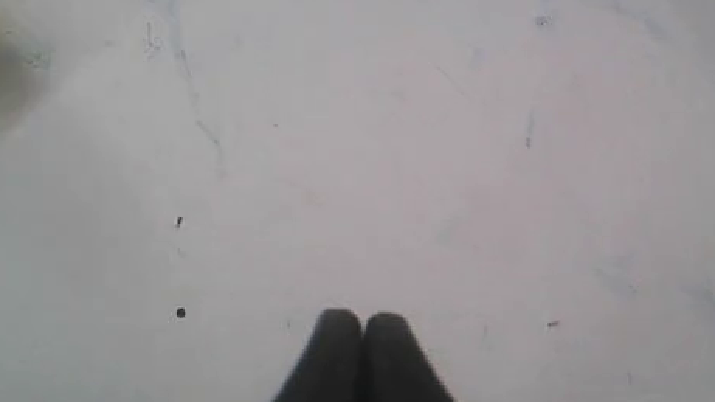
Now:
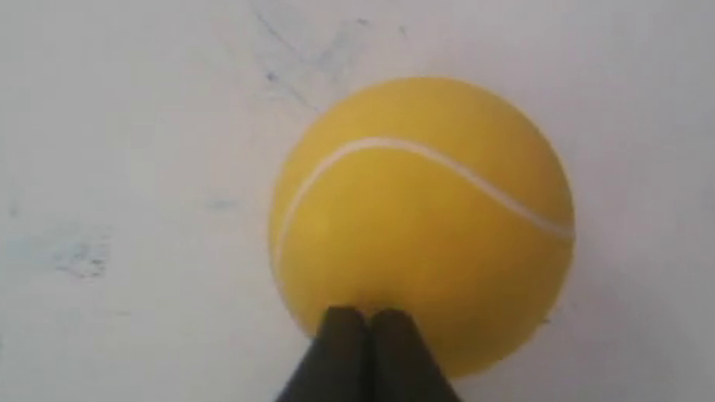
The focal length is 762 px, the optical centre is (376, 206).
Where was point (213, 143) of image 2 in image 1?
[133, 78]
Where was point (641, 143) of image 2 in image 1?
[338, 100]
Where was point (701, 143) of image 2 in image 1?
[366, 102]
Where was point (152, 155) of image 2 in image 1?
[104, 81]
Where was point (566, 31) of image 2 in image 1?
[304, 48]
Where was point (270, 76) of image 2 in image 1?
[163, 53]
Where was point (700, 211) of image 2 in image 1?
[365, 133]
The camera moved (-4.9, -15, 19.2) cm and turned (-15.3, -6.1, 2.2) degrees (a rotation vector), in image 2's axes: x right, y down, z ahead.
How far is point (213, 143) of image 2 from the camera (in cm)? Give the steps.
In image 1: (133, 78)
Lens distortion: small
With the camera's turn undone = (133, 78) rotated by (15.3, 6.1, -2.2) degrees = (195, -131)
Shift in y = -131 - 143 = -274 px
Pixels from centre = -131 - 206 = -337 px
Depth = (focal length * move down - pixels from centre * move ahead) / shift = (762 * (-15) - (-337) * 19.2) / (-274) = (-11430 - (-6470.4)) / (-274) = -4959.6 / (-274) = 18.1 cm
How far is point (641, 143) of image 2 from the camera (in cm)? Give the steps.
In image 1: (338, 100)
Lens distortion: small
With the camera's turn undone = (338, 100) rotated by (15.3, 6.1, -2.2) degrees = (411, -121)
Shift in y = -121 - 143 = -264 px
Pixels from centre = -121 - 206 = -327 px
Depth = (focal length * move down - pixels from centre * move ahead) / shift = (762 * (-15) - (-327) * 19.2) / (-264) = (-11430 - (-6278.4)) / (-264) = -5151.6 / (-264) = 19.5 cm
